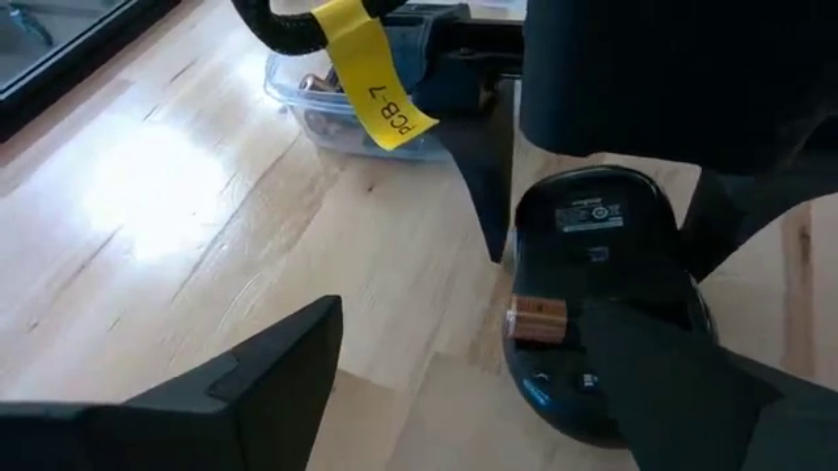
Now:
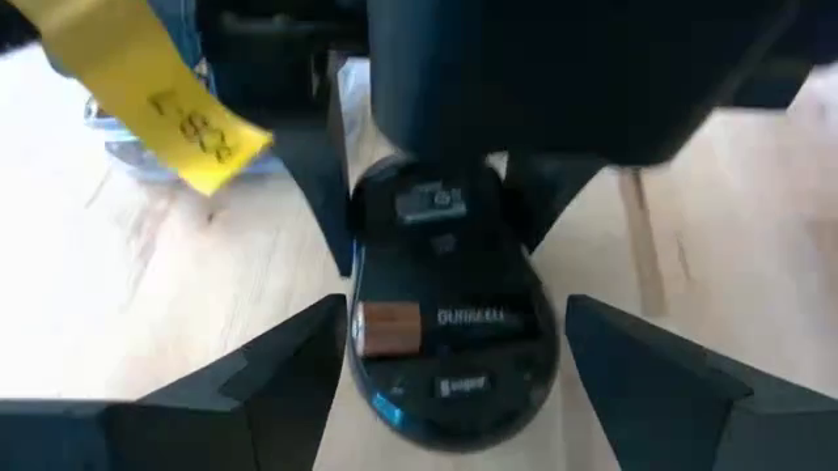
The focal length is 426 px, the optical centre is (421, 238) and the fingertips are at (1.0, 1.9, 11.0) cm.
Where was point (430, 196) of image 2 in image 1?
[588, 210]
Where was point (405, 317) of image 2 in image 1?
[552, 312]
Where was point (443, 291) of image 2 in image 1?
[592, 294]
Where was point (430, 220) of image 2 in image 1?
[586, 230]
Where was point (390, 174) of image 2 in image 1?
[554, 188]
